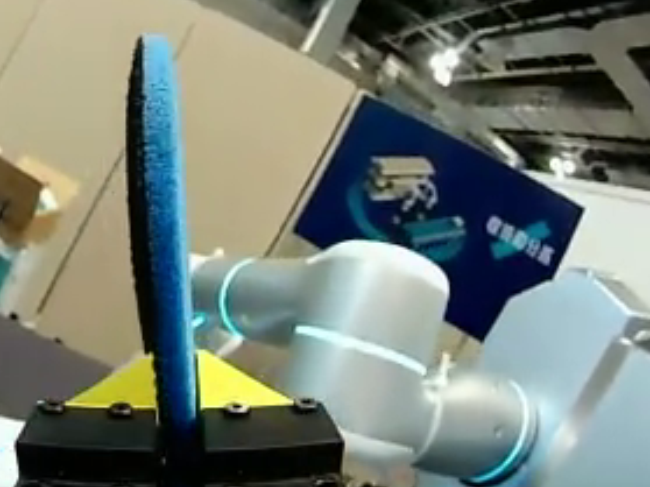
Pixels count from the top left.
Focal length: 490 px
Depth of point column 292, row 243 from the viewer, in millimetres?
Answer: 2211mm
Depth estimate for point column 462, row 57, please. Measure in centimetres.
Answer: 811.8cm
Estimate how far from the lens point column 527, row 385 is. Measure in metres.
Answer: 0.529m
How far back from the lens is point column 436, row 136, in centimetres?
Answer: 191.1cm
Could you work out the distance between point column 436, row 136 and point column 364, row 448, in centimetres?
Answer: 168.4cm
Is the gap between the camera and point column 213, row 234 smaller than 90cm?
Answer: No
